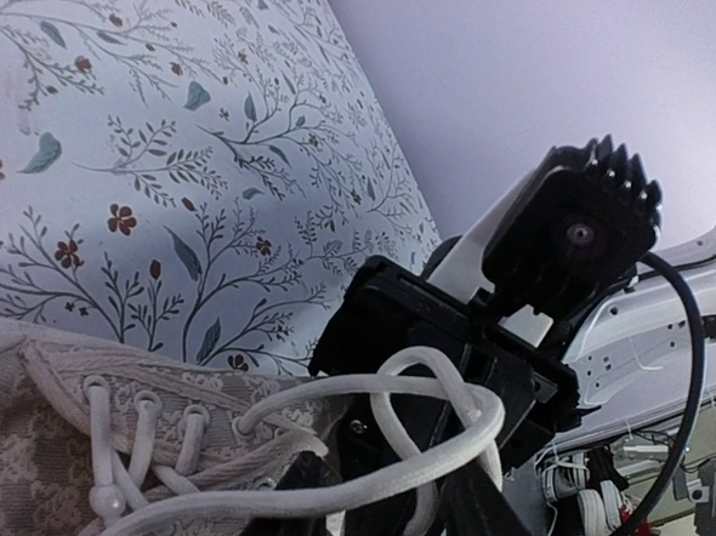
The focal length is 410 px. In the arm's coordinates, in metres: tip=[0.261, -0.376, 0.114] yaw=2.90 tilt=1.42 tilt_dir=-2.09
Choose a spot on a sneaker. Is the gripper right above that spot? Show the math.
Sneaker: pixel (81, 398)
Going straight down, the gripper lands at: (267, 483)
Gap right in the image: about -0.055 m
Gap up in the image: about 0.003 m
Image right, in the arm's axes = (cos(yaw), sin(yaw)) = (cos(2.90), sin(2.90)) = (-0.971, 0.239)
Image up, in the arm's axes = (-sin(yaw), cos(yaw)) = (-0.239, -0.971)
Move = gap right * image right + gap up * image up = -0.055 * (-0.971, 0.239) + 0.003 * (-0.239, -0.971) = (0.053, -0.016) m
Target = tip + move = (0.261, -0.376) + (0.053, -0.016) = (0.314, -0.392) m
Distance to move = sqrt(0.053^2 + (-0.016)^2) = 0.055 m
Lined up (within 0.02 m)? 0.055 >= 0.02, so no
